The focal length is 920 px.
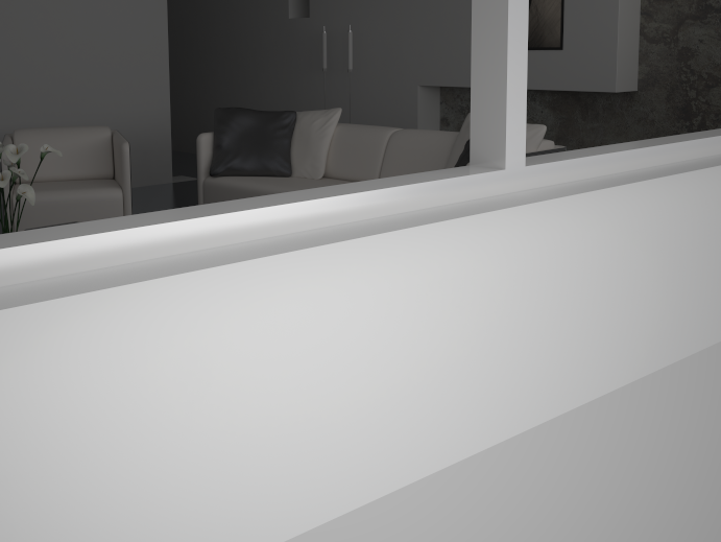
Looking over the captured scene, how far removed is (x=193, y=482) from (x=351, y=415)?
499mm

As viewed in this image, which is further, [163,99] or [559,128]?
[163,99]

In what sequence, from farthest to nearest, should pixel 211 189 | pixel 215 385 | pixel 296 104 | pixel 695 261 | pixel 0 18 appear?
pixel 296 104
pixel 0 18
pixel 211 189
pixel 695 261
pixel 215 385

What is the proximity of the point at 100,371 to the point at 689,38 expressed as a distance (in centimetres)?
550

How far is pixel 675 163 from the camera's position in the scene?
9.20ft

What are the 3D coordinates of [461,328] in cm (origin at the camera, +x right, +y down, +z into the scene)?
(29, 16, 275)

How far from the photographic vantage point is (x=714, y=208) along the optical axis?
3748 millimetres

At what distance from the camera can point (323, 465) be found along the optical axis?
8.02 feet

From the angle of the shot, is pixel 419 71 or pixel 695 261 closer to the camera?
pixel 695 261

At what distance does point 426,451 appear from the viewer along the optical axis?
273 centimetres

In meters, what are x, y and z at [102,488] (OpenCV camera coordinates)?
(-0.55, 0.46, 1.99)

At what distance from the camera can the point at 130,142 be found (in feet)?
25.7

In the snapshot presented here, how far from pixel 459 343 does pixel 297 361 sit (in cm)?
62

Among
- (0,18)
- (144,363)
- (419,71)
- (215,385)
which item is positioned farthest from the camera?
(419,71)

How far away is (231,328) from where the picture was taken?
215 centimetres

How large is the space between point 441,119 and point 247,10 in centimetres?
262

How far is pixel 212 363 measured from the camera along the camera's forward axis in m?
2.13

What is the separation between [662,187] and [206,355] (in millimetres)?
2029

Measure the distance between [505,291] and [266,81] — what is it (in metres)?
6.80

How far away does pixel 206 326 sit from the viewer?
2.10 meters

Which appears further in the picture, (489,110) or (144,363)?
(489,110)

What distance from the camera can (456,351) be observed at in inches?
108

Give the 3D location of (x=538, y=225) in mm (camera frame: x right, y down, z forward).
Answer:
(558, -147, 2938)
